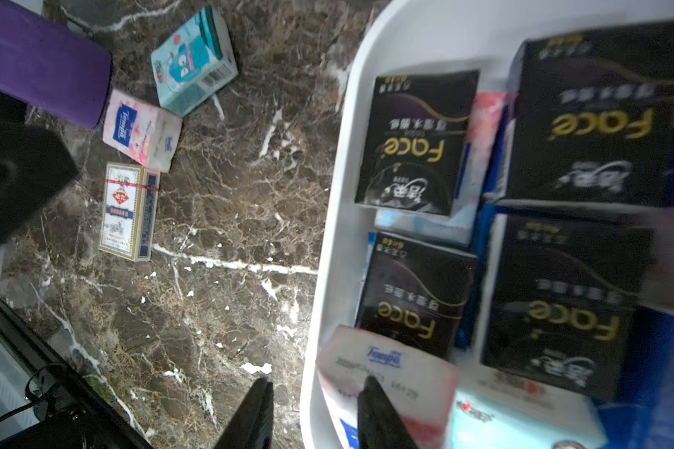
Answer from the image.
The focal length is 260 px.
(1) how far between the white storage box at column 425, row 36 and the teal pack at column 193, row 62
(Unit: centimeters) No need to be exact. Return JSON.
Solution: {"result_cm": 18}
